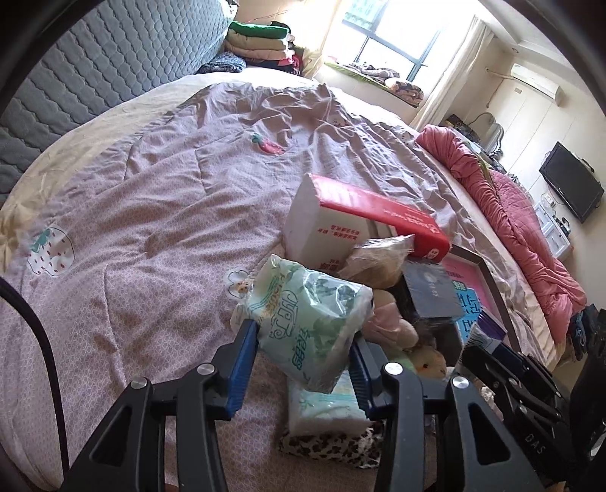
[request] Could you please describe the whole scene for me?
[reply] A black gripper is holding a pale green and white plastic packet above a bed with a patterned, pinkish-grey cover. Beside the packet is a cluster of items, including a red and white box, soft toys and a leopard-print item. In the background there are folded fabrics, a bright window with curtains, a wall-mounted screen and an air conditioner.
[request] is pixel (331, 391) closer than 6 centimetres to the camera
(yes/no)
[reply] No.
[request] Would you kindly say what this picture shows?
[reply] It shows a robotic-style gripper grasping a soft plastic packet over a bed with assorted items on it, in a bright bedroom.
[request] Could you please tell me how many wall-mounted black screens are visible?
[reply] Just one.
